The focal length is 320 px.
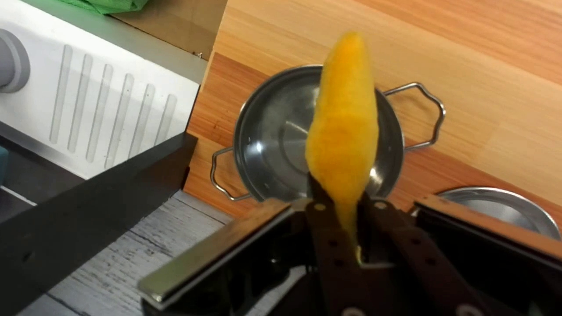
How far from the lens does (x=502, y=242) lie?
0.333 ft

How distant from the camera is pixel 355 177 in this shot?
0.14 meters

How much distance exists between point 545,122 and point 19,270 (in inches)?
10.62

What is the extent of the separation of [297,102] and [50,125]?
21.3 centimetres

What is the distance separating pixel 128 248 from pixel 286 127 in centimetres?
12.1

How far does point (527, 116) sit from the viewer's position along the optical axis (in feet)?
0.61

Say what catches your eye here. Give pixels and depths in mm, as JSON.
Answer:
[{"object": "pot", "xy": [274, 145], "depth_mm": 221}, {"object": "plushie", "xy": [344, 118], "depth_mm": 142}]

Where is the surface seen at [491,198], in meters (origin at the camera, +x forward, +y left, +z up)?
(0.201, -0.131, -0.025)

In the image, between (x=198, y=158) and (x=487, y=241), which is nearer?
(x=487, y=241)

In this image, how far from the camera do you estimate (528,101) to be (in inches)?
7.20

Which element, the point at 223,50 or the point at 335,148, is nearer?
the point at 335,148

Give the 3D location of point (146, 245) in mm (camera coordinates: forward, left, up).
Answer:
(195, 82, -52)

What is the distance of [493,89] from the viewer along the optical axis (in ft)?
0.61

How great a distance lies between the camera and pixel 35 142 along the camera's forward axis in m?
0.28

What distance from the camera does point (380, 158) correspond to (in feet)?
0.65

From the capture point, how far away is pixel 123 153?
261mm

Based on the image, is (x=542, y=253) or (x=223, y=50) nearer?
(x=542, y=253)

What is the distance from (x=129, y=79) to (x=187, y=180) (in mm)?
88
